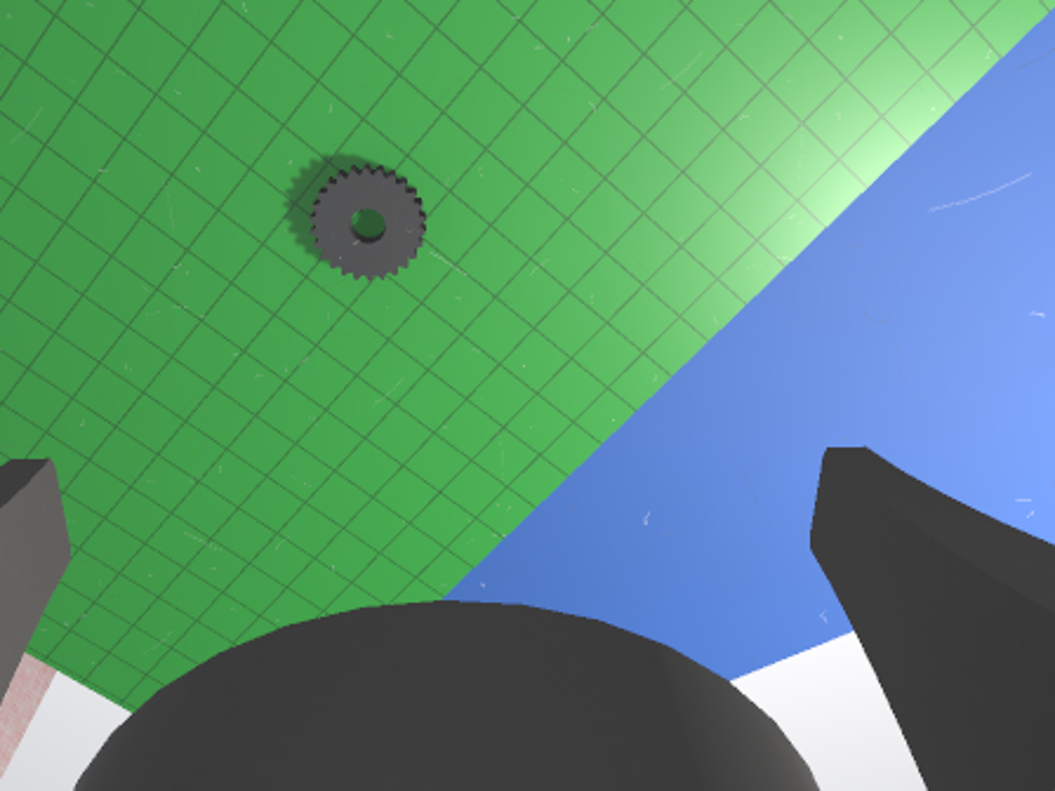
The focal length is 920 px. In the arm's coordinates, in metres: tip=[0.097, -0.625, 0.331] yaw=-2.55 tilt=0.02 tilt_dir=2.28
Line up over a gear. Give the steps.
Gear: pixel (377, 198)
Spot straight below the gripper: (435, 140)
Offset right in the picture ≈ -0.021 m
Offset up in the picture ≈ -0.019 m
Picture right, in the arm's axes = (cos(yaw), sin(yaw)) = (cos(-2.55), sin(-2.55)) = (-0.830, -0.558)
Picture up, in the arm's axes = (-sin(yaw), cos(yaw)) = (0.558, -0.830)
Move = offset right × picture right + offset up × picture up = -0.021 × (-0.830, -0.558) + (-0.019) × (0.558, -0.830) = (0.007, 0.027) m
New position = tip + move = (0.097, -0.625) + (0.007, 0.027) = (0.104, -0.598) m
Distance to move = √(0.007² + 0.027²) = 0.028 m
Already lined up (within 0.02 m)? 0.028 ≥ 0.02, so no
